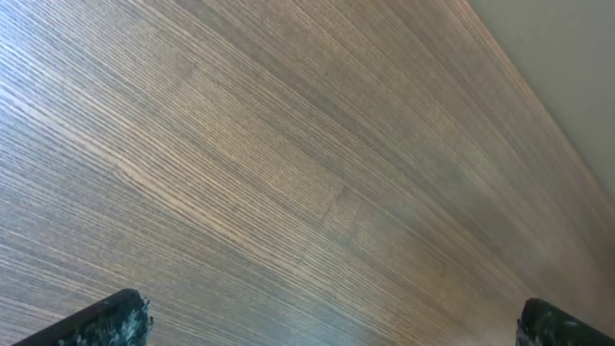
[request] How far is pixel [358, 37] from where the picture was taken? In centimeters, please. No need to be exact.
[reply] 38cm
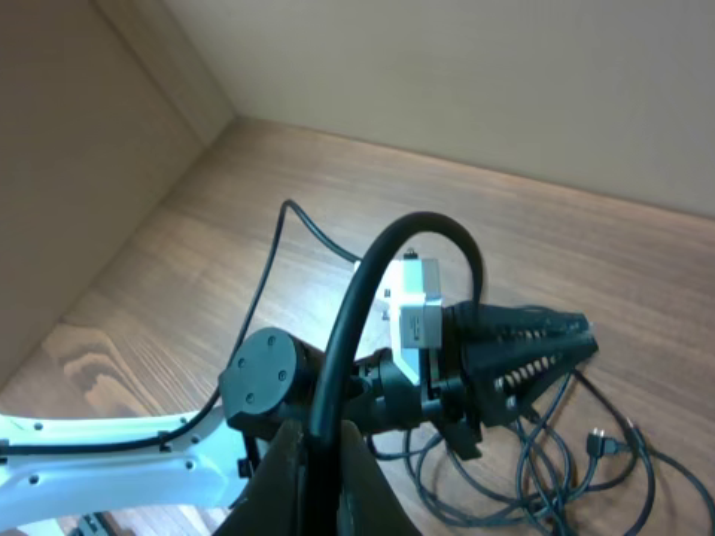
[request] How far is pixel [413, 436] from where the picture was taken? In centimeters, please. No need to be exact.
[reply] 58cm
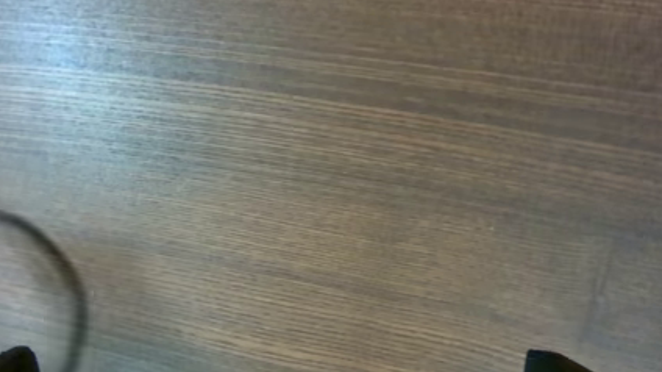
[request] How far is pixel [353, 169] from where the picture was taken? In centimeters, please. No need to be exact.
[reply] 27cm
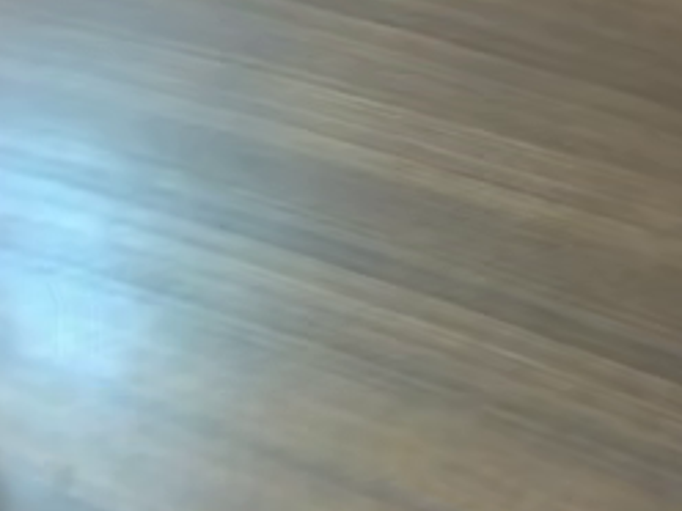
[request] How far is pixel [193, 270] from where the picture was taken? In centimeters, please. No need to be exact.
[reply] 47cm
